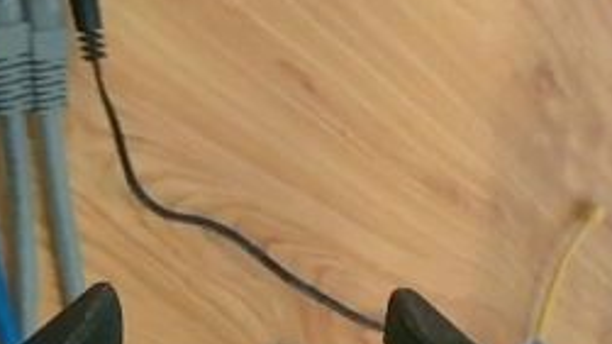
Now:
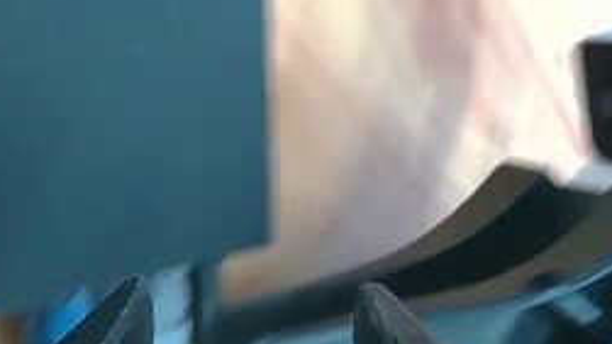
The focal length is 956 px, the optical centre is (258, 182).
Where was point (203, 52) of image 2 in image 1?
out of view
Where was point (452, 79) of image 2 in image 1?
out of view
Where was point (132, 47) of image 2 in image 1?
out of view
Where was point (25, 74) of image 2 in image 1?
out of view
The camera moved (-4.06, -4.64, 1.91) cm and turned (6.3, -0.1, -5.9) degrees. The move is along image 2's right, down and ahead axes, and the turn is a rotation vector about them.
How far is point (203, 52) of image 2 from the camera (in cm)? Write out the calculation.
Same point in image 1: out of view, so can't triangulate
Depth ≈ 20.5 cm
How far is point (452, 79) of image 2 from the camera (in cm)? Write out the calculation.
Same point in image 1: out of view, so can't triangulate
Depth ≈ 36.9 cm
